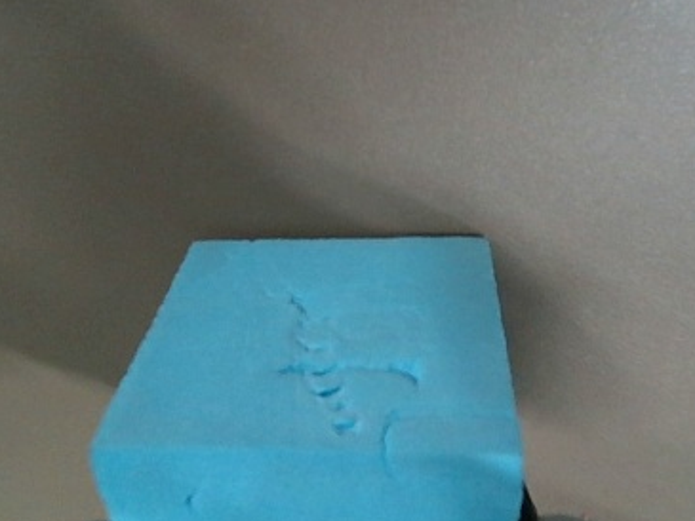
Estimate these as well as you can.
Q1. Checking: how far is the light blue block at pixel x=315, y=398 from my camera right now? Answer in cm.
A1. 11.2 cm from the camera.

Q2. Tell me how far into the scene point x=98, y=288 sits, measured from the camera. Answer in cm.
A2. 16.4 cm, roughly.

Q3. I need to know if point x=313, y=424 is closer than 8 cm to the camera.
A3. No.

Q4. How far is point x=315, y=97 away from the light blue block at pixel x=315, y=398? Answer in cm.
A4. Somewhere around 5.6 cm.

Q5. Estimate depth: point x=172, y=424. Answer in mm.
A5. Roughly 109 mm from the viewpoint.

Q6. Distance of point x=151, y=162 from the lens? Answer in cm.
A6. Approximately 14.7 cm.

